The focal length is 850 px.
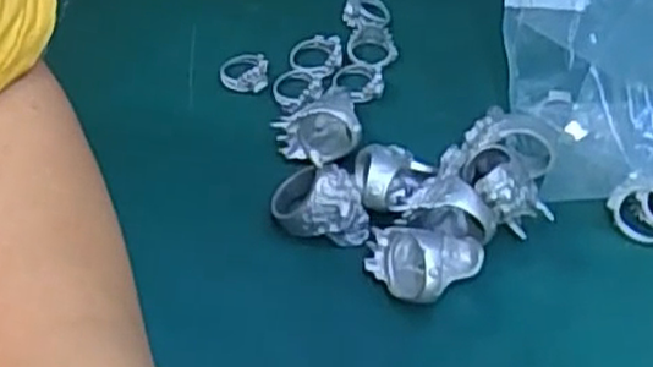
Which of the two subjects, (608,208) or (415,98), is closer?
(608,208)

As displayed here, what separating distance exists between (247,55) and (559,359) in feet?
0.590

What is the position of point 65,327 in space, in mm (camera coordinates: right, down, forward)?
(-69, 38, 227)

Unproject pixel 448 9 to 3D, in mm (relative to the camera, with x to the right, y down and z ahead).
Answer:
(58, -84, 411)

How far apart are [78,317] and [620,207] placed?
8.12 inches

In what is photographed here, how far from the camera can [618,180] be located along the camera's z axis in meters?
0.324

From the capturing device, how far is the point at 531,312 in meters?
0.314

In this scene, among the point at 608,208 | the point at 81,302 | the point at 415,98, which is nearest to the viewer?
the point at 81,302

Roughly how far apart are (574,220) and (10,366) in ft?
0.698

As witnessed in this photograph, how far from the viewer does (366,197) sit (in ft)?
1.059

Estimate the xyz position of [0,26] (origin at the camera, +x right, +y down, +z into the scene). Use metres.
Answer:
(-0.097, -0.046, 0.243)

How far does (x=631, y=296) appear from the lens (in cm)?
32.0

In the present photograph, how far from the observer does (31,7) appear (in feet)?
0.843

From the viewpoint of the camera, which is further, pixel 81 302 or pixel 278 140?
pixel 278 140

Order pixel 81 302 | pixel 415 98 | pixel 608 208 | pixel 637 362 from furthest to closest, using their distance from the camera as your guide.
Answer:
pixel 415 98 → pixel 608 208 → pixel 637 362 → pixel 81 302

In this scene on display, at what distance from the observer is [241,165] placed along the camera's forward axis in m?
0.346

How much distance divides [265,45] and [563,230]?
150 millimetres

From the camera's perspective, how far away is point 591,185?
0.325m

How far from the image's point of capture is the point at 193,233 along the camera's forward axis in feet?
1.068

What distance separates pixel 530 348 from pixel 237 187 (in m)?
0.121

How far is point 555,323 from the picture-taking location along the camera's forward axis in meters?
0.312

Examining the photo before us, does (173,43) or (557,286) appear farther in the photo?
(173,43)

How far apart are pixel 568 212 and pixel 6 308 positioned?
0.686 ft
